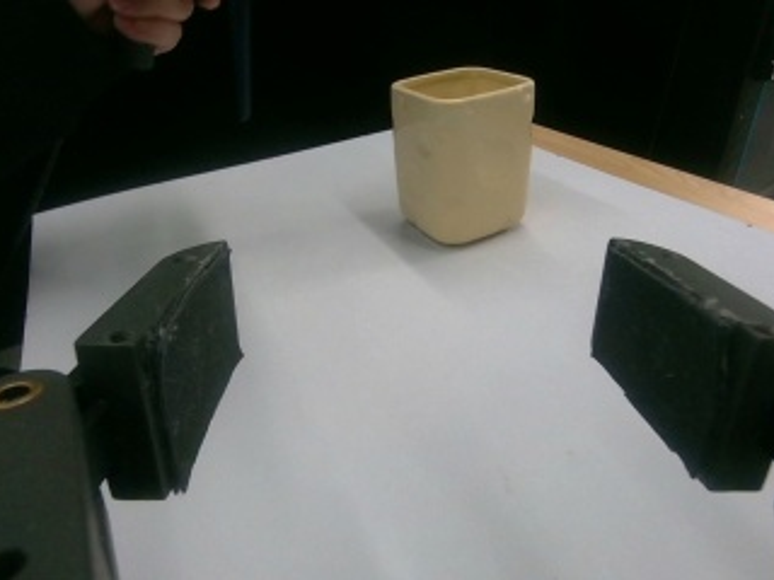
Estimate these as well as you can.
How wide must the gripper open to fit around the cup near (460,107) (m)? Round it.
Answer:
Looks like 0.10 metres.
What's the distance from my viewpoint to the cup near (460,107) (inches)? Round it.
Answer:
Maybe 13 inches.
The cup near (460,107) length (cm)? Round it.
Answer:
I'd put the cup near (460,107) at 14 centimetres.
